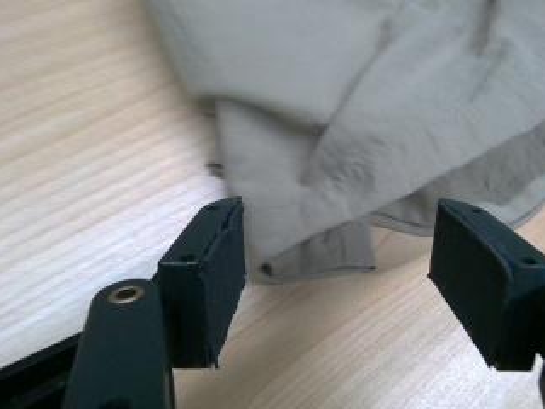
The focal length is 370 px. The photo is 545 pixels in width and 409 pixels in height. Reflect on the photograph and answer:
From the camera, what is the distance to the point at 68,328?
13.2 centimetres

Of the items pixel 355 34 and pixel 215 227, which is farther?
pixel 355 34

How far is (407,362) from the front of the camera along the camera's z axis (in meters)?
0.134

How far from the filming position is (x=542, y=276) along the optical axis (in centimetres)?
6.4

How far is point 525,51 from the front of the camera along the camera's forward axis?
7.65 inches

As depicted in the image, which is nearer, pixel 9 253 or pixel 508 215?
pixel 9 253

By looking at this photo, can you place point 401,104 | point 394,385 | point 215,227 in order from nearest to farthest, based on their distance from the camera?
point 215,227, point 394,385, point 401,104

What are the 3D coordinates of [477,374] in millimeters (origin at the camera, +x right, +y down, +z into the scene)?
(78, 64, 133)

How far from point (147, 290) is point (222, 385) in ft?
0.238

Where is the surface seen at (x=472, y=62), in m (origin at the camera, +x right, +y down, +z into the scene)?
(0.110, -0.078, 0.194)

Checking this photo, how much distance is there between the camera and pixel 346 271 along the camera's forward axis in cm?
14.5

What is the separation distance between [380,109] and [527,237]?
0.092 meters

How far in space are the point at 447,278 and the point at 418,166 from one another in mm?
86

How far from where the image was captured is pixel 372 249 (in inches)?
5.83

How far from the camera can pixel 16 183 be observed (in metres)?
0.154

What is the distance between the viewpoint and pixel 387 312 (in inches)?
5.57

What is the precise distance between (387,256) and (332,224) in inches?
1.10

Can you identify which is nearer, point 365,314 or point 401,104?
point 365,314

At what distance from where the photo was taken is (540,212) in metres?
0.170

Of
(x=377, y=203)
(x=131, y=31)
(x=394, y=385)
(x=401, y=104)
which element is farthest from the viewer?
(x=131, y=31)

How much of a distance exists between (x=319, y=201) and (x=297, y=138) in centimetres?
3.6

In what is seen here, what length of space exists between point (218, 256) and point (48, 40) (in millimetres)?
174

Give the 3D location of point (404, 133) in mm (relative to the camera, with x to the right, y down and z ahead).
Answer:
(62, -33, 168)
